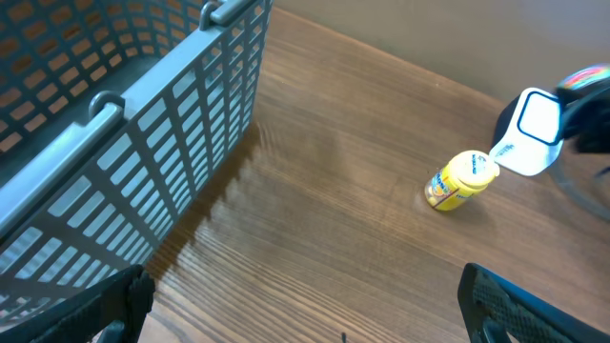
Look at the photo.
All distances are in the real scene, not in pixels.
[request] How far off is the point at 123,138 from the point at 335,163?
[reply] Straight line: 34.2 cm.
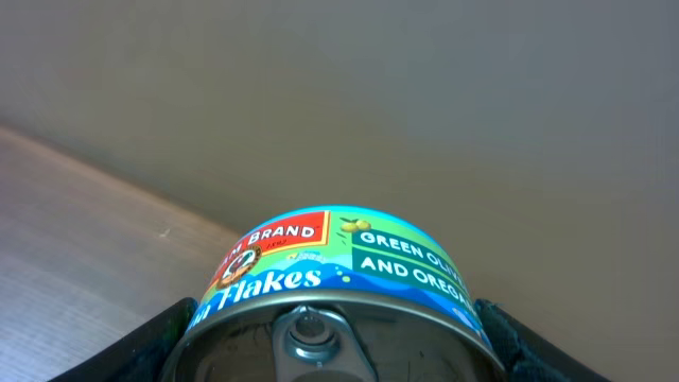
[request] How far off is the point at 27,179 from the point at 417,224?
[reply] Straight line: 34.0 cm.
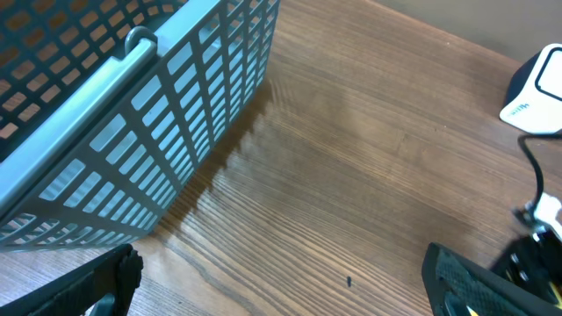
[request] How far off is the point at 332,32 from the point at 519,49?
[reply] Straight line: 37.9 cm.
